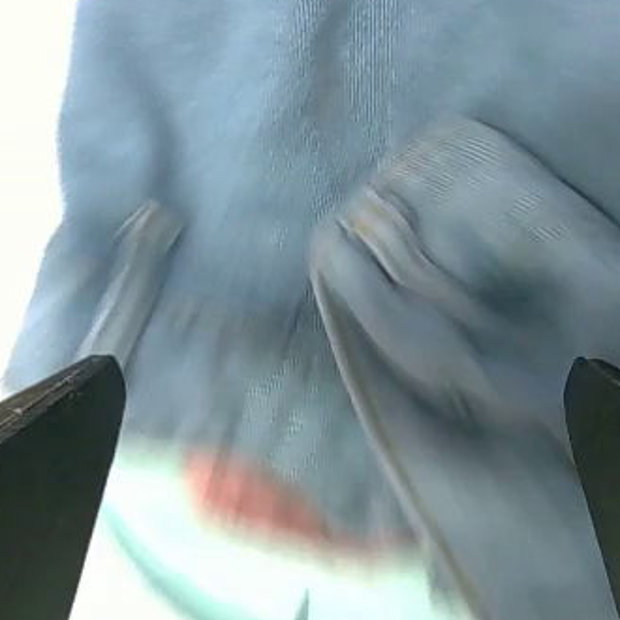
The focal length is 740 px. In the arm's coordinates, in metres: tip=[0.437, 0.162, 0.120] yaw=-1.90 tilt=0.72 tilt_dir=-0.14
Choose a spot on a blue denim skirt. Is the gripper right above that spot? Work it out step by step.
Blue denim skirt: at (498, 104)
Spot straight below the gripper: (351, 328)
Offset right in the picture ≈ 0.033 m
Offset up in the picture ≈ 0.054 m
Picture right, in the arm's axes = (cos(yaw), sin(yaw)) = (cos(-1.90), sin(-1.90)) = (-0.323, -0.946)
Picture up, in the arm's axes = (-sin(yaw), cos(yaw)) = (0.946, -0.323)
Move = offset right · picture right + offset up · picture up = 0.033 · (-0.323, -0.946) + 0.054 · (0.946, -0.323) = (0.040, -0.049) m
Target = tip + move = (0.437, 0.162) + (0.040, -0.049) = (0.477, 0.113) m
Distance to move = √(0.040² + (-0.049)²) = 0.063 m
Lined up (within 0.02 m)? 0.063 ≥ 0.02, so no
